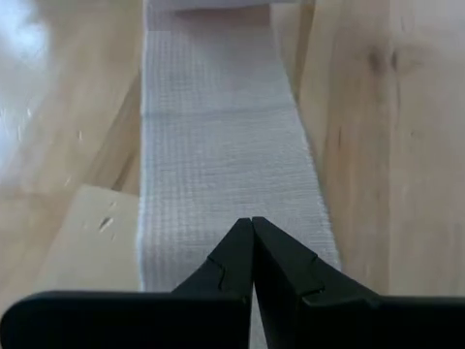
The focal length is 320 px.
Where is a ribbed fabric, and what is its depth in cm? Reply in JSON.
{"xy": [229, 166], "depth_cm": 14.3}
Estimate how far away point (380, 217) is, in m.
0.130
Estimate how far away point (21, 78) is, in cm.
17.8
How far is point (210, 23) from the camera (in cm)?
19.0
